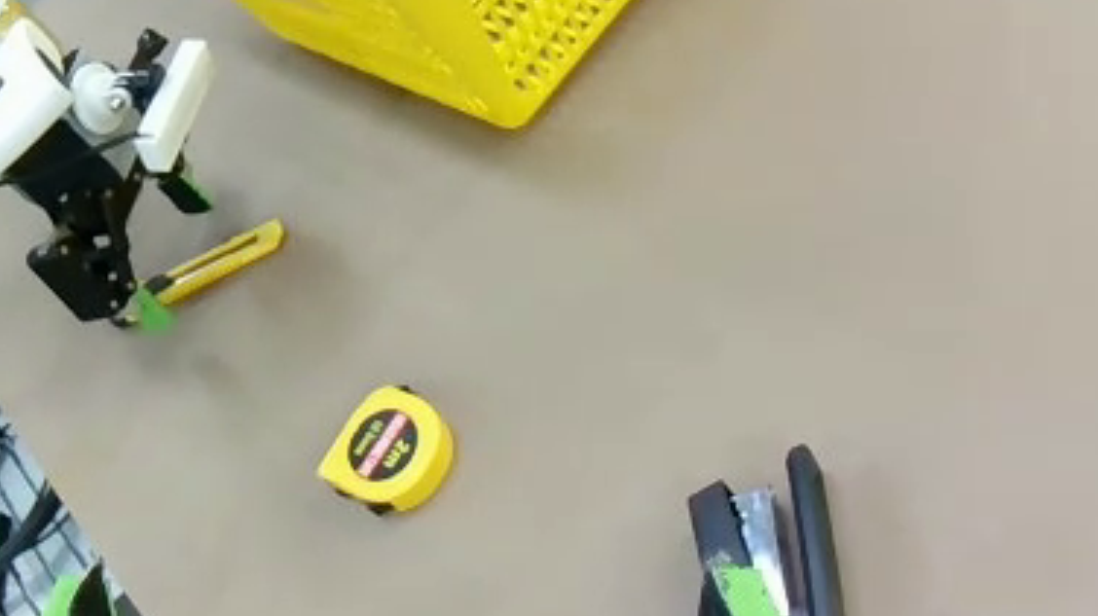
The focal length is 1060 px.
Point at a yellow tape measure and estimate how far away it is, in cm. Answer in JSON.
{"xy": [389, 456], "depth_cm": 51.7}
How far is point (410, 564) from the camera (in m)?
0.500
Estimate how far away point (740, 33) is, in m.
0.581
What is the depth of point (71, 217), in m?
0.588
